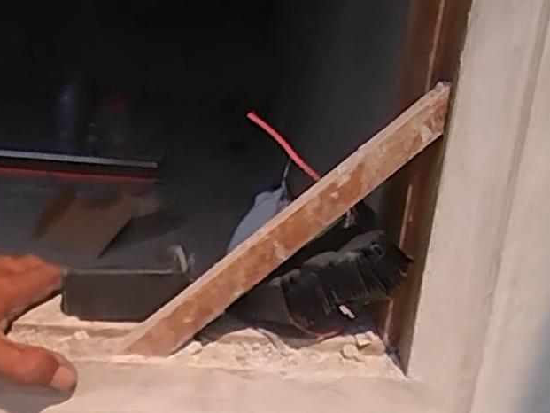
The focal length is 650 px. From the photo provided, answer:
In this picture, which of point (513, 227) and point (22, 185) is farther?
point (22, 185)

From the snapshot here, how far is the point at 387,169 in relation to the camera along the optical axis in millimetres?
405

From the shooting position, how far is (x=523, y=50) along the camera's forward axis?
0.39 m

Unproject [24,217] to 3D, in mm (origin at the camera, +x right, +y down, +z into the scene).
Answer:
(-994, 44, 2618)

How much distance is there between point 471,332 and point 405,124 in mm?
142

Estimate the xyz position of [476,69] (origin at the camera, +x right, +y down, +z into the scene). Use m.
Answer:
(0.121, -0.082, 0.384)

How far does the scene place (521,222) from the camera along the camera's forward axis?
1.340ft

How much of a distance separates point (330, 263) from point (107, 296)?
0.493 ft

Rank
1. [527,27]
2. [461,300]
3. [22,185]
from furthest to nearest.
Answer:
[22,185] > [461,300] > [527,27]

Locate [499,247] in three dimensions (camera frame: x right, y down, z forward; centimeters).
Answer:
(14.5, 2.6, 41.2)

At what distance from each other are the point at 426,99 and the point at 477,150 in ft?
0.15

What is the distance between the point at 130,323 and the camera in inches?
17.15

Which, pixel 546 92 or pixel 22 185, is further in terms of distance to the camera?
pixel 22 185

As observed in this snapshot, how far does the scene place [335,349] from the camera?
0.45 meters

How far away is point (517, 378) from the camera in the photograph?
44.0cm

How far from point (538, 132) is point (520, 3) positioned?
0.08 m

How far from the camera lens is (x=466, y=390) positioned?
431 mm

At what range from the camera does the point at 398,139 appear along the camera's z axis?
40.5cm

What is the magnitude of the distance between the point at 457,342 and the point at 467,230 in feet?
0.24

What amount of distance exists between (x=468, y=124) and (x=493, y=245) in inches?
3.19

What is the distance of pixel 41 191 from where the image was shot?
2.77m

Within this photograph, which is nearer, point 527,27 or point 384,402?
point 527,27

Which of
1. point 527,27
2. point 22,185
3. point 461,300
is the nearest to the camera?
point 527,27
